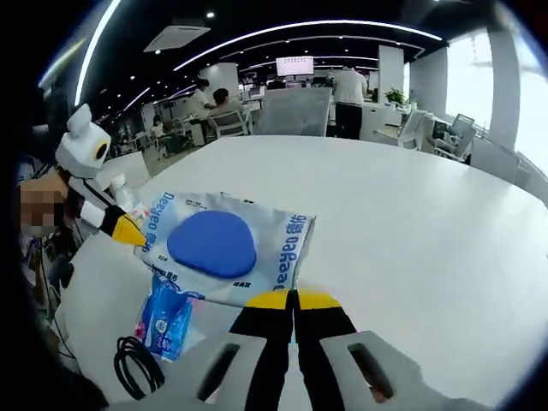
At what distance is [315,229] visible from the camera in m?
0.33

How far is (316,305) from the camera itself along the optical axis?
9.1 centimetres

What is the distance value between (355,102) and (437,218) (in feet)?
7.26

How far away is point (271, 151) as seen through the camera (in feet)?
2.27

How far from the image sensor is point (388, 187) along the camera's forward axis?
42.3cm

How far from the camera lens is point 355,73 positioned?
5.763 ft

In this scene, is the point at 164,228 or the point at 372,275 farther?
the point at 372,275

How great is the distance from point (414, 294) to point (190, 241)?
313mm

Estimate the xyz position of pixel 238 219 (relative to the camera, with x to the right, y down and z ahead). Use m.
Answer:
(-0.056, 0.012, 0.197)

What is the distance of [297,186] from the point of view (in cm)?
45.8

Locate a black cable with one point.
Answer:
(138,360)

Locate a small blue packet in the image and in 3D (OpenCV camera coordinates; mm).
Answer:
(166, 312), at (-180, 152, 190)

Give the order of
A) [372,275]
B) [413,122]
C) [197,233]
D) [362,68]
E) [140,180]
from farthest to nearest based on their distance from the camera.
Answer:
[362,68] → [140,180] → [413,122] → [372,275] → [197,233]

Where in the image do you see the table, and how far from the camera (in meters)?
(410, 214), 0.335 meters

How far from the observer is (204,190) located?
48.8 centimetres

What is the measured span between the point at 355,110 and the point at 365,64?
3.65m

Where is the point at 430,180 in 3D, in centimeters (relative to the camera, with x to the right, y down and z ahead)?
(45.7, -9.3, 44.7)

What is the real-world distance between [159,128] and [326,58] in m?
5.01

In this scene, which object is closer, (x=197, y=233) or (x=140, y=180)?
(x=197, y=233)

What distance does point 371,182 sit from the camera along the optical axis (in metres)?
0.45
